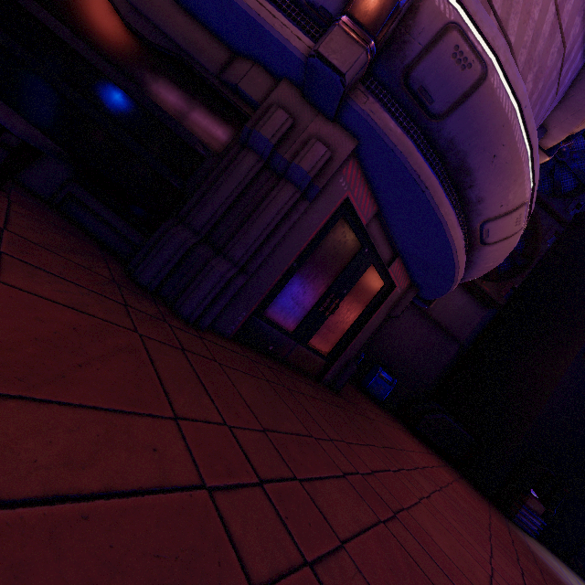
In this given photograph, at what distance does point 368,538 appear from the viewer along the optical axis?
6.67 ft

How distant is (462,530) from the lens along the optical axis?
3969 millimetres

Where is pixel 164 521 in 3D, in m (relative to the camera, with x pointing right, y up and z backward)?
(-0.48, -0.86, -1.10)

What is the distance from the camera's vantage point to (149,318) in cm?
267

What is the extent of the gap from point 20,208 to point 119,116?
1.87m

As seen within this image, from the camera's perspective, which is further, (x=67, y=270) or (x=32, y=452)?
(x=67, y=270)

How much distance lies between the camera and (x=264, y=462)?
1934mm

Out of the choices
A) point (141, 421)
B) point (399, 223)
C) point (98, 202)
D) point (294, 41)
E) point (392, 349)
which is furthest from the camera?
point (392, 349)

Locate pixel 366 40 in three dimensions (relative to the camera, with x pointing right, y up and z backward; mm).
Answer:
(703, 2406, -2795)

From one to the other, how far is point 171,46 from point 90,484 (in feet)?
15.6

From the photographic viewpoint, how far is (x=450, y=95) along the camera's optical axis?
3.04m

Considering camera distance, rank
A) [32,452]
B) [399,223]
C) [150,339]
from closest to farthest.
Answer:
[32,452] → [150,339] → [399,223]

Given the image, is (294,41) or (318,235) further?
(318,235)

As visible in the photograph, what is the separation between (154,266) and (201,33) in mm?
3066

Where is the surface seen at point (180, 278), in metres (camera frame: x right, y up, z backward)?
(-1.31, 0.17, -3.43)

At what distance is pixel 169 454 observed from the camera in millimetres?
1403

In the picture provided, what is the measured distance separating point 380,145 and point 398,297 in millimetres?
3820

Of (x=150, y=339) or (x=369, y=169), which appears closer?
(x=150, y=339)

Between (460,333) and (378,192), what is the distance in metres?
10.5

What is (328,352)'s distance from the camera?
5.98 metres

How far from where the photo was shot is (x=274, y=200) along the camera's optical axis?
11.5 ft

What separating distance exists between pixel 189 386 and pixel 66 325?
2.81 ft

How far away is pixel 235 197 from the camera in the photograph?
3.52 m
